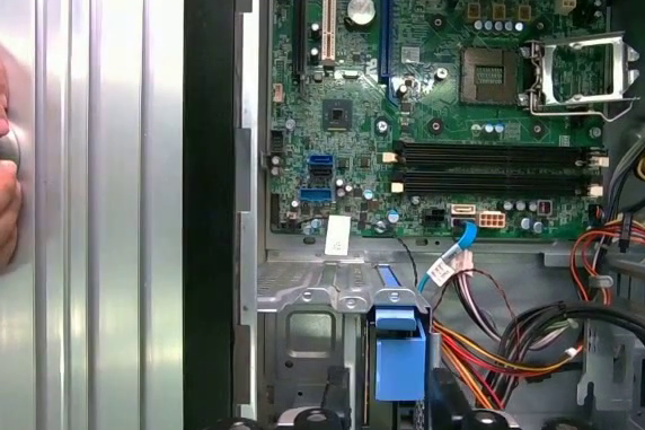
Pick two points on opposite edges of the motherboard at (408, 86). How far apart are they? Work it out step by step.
Physical span ≈ 24.2 cm
Endpoints: (272, 85), (621, 90)
Apparent span = √((621 − 272)² + (90 − 85)²) = 349 px
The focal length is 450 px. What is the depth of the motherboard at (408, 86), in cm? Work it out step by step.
Depth = focal length × physical span / apparent span = 450 × 24.2 / 349 = 31.2 cm
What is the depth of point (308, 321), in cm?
34.2
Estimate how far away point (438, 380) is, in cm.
14.2
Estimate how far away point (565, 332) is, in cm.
33.9
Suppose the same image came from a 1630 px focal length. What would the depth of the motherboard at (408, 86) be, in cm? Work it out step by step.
Depth = focal length × physical span / apparent span = 1630 × 24.2 / 349 = 113.0 cm
